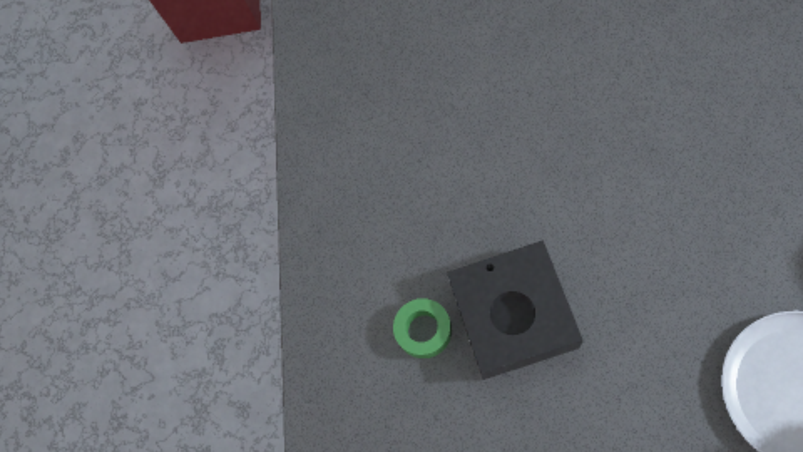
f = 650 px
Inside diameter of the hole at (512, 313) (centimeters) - 4.3 centimetres
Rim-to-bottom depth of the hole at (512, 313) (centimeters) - 1.6 centimetres
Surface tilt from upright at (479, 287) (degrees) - 90 deg
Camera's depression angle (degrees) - 65 deg
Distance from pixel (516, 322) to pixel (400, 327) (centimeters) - 11.2 centimetres
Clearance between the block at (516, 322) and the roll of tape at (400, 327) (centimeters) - 1.2 centimetres
